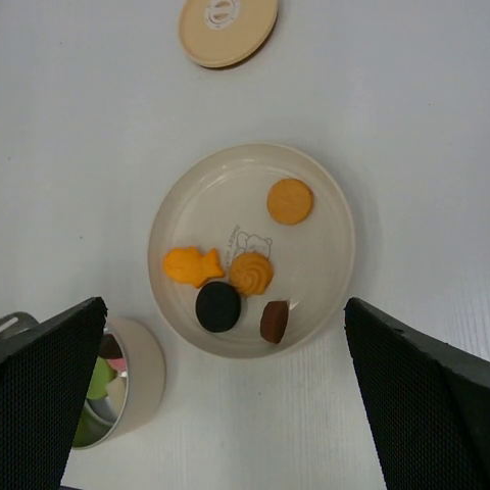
**What distance separates the lid at x=222, y=31 from the plate at x=214, y=208 in cm? No need to be exact.**
Approx. 20 centimetres

**Find which of the lid at x=222, y=31 and the round orange cookie at x=289, y=196 lies farther from the camera.**
The lid

**Width of the plate at x=214, y=208 please. [cm] No need to be exact.**
Approx. 20 centimetres

**Ignore everything else; how wide is the round orange cookie at x=289, y=196 in cm? No need to be exact.**
Approx. 4 centimetres

**Say the depth of the plate at x=214, y=208. [cm] No need to be exact.**
Approx. 40 centimetres

